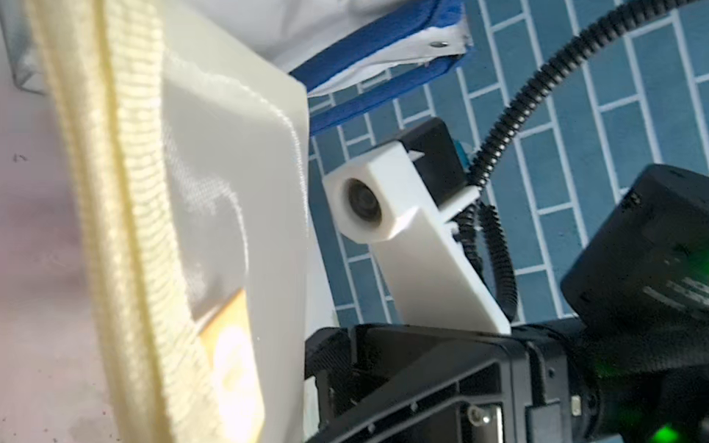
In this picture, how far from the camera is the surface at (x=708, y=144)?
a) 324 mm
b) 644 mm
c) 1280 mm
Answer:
b
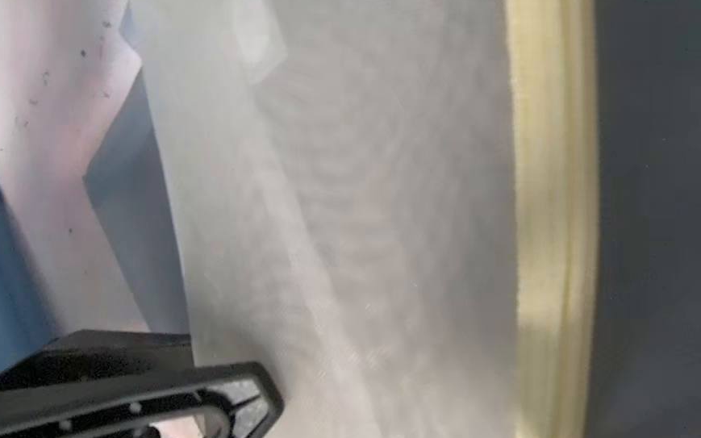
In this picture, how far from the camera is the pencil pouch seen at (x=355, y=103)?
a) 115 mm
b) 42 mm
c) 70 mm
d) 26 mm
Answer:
a
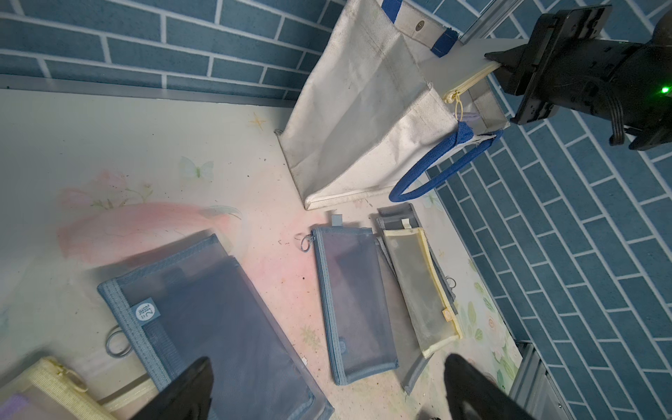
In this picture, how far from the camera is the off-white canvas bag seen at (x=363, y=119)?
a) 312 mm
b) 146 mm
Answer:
a
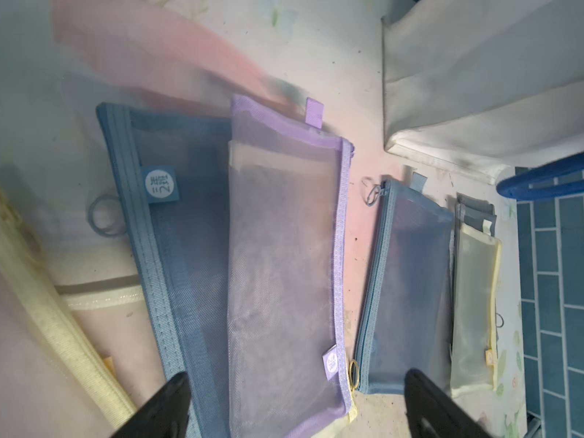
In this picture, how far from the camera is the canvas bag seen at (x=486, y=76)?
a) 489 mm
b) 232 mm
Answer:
b
